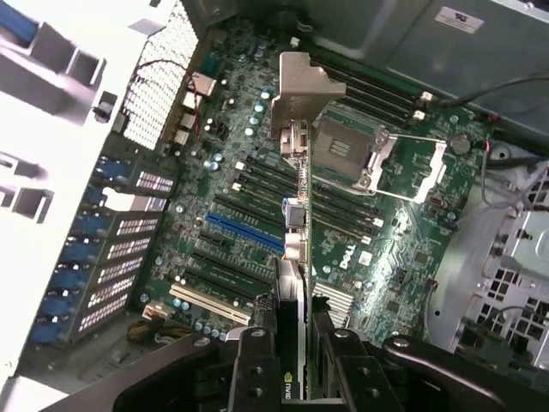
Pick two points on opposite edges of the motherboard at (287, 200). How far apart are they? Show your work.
Real size ≈ 29.0 cm
Endpoints: (180, 163), (443, 254)
Apparent size = √((443 − 180)² + (254 − 163)²) = 278 px
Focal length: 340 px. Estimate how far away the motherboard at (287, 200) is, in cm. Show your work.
Depth = focal length × real size ÷ apparent size = 340 × 29.0 ÷ 278 = 35.5 cm
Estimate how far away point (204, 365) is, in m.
0.096
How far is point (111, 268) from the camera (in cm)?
27.5
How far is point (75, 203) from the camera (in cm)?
20.3
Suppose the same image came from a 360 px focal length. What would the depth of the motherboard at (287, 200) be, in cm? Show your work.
Depth = focal length × real size ÷ apparent size = 360 × 29.0 ÷ 278 = 37.6 cm
